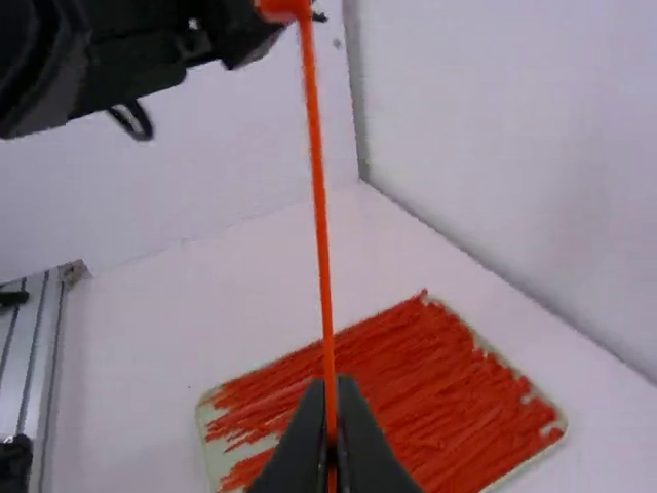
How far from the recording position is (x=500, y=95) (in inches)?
21.74

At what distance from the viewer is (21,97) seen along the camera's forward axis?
4.64 inches

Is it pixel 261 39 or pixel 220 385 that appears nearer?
pixel 261 39

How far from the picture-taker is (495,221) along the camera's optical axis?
2.124 ft

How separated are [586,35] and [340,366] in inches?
18.67

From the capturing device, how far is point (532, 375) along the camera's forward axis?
0.49 metres

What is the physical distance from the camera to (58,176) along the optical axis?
0.68 m

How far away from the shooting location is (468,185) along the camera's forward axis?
0.68 metres

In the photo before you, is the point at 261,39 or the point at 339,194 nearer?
the point at 261,39

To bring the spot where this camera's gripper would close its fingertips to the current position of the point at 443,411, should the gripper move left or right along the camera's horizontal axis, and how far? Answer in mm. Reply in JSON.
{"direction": "right", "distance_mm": 130}

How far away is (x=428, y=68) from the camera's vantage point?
65.9 centimetres

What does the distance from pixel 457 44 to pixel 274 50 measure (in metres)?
0.33

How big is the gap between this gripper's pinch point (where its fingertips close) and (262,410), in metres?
0.44

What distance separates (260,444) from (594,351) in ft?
1.42

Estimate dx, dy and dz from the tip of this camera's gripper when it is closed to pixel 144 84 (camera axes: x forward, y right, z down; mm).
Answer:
(69, -77, -103)

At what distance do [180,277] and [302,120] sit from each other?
15.63 inches

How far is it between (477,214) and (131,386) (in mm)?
594

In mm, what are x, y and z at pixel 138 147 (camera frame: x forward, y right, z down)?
(710, -340, -184)

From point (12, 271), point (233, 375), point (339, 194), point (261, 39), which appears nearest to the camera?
point (261, 39)

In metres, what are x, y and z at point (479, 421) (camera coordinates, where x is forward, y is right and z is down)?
(0.442, 0.166, 0.188)

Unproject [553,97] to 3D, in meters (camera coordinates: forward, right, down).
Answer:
(0.483, 0.271, -0.187)

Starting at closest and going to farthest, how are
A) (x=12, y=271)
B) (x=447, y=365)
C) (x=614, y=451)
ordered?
(x=614, y=451) → (x=447, y=365) → (x=12, y=271)

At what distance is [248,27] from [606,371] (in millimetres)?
548

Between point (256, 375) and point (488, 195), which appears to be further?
point (488, 195)

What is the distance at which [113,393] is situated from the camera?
0.55 m

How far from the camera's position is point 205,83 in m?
0.71

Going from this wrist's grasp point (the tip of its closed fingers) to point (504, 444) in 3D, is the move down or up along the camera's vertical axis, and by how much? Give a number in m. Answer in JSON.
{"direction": "down", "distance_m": 0.168}
